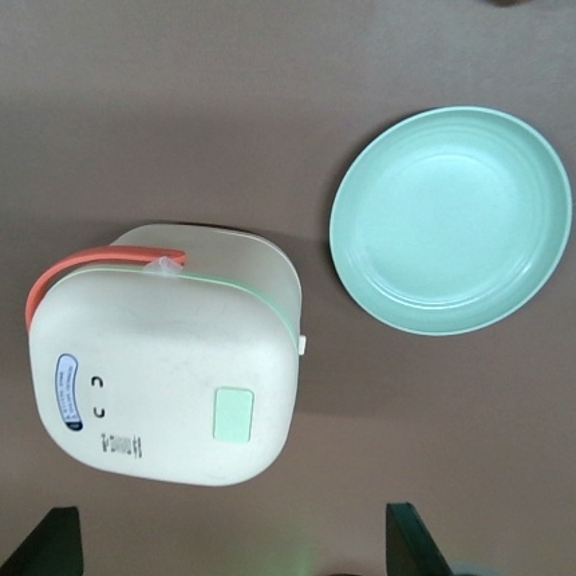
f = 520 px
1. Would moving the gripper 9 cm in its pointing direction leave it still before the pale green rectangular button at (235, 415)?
yes
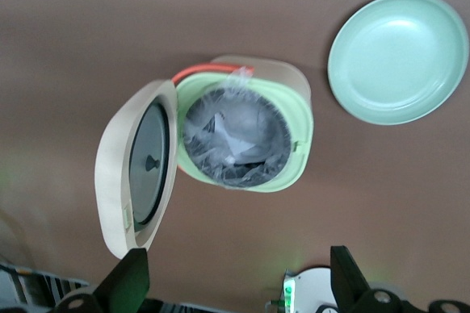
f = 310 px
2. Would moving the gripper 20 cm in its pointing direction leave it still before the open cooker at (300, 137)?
yes
